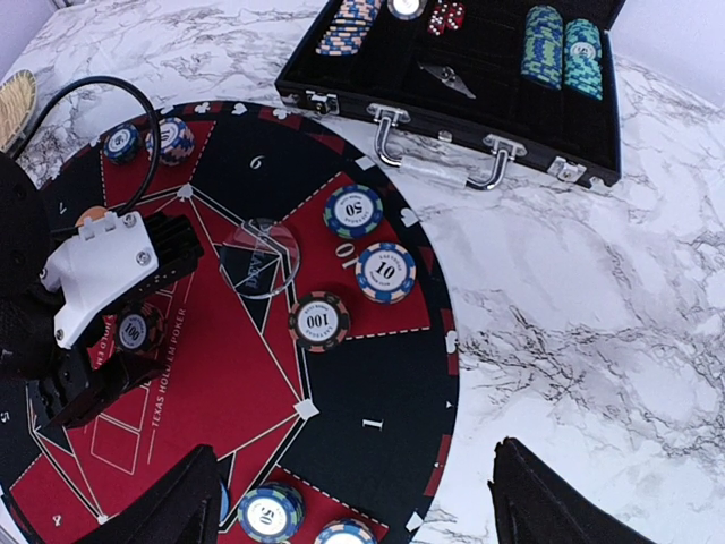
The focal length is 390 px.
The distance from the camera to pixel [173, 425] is 0.252 m.
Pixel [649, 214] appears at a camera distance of 0.280 m.
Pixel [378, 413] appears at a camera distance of 0.248 m.
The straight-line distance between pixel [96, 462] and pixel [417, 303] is 0.287 m.
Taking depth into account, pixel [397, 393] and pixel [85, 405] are 0.195 m apart.
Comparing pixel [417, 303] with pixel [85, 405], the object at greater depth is pixel [417, 303].
